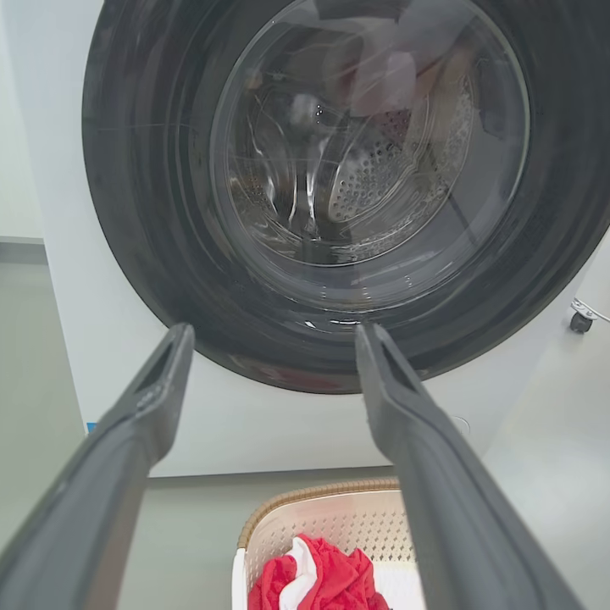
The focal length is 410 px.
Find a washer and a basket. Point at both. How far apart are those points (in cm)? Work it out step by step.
Washer: pixel (325, 163), depth ~ 43.0 cm
Basket: pixel (348, 513), depth ~ 49.1 cm
Offset across the image ~ 39.6 cm
Depth offset = 49.1 - 43.0 = 6.1 cm
Total distance = sqrt(offset across the image**2 + depth offset**2) = sqrt(39.6**2 + 6.1**2) = 40.1 cm
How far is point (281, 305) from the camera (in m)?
0.454
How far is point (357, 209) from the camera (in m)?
0.459
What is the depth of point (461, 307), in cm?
46.4
